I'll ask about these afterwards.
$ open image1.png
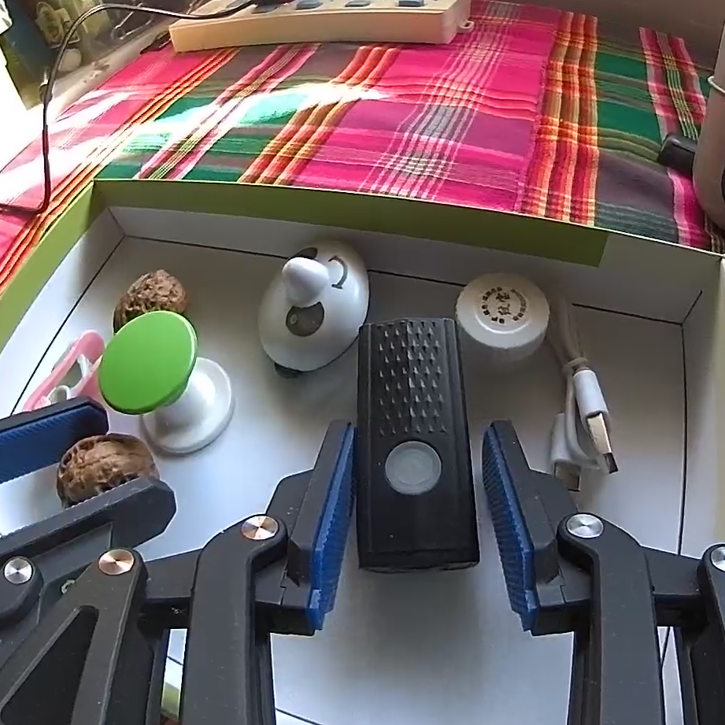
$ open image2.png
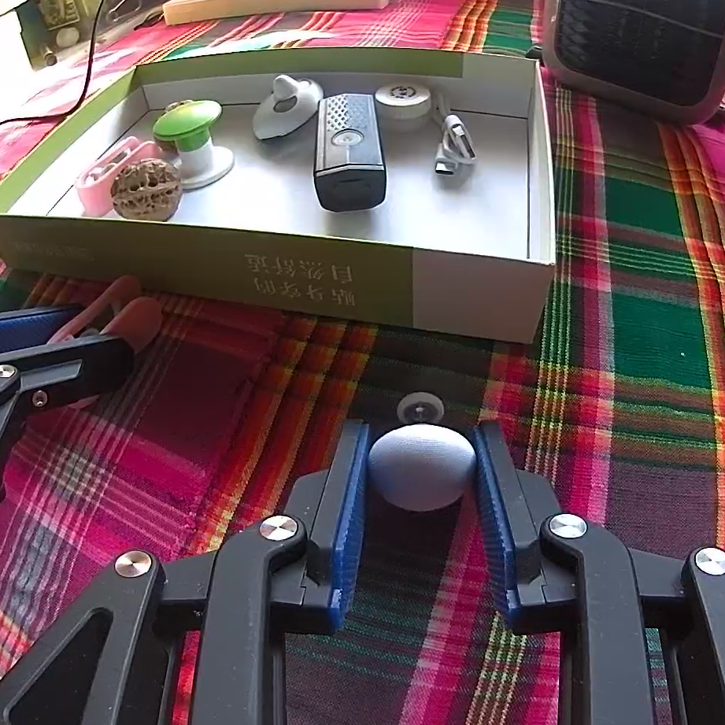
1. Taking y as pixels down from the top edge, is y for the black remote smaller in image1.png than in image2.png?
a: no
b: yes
a
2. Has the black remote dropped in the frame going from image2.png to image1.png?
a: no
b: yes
b
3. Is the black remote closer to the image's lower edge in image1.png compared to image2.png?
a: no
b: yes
b
